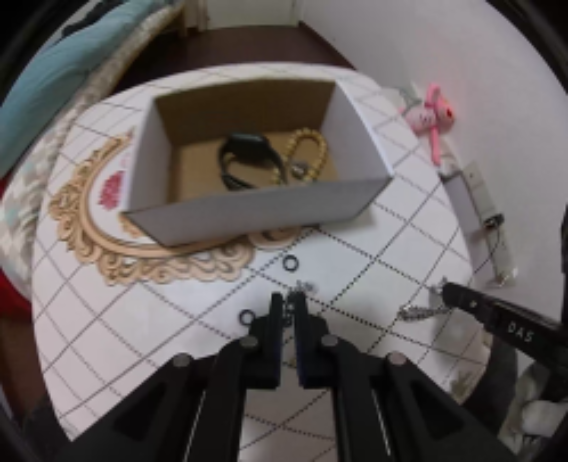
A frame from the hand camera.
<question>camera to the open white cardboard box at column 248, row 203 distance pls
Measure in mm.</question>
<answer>131</answer>
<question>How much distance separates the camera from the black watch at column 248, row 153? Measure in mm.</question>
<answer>191</answer>
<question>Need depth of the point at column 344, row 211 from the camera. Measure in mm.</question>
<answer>178</answer>
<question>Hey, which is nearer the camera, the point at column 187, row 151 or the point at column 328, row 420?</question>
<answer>point at column 328, row 420</answer>
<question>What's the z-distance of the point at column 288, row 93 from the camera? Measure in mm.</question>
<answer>174</answer>
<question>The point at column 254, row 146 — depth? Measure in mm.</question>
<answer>179</answer>
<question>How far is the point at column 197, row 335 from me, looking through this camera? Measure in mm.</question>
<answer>152</answer>
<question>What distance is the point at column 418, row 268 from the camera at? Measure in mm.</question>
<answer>195</answer>
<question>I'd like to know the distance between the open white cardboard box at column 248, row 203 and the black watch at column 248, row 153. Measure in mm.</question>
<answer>85</answer>
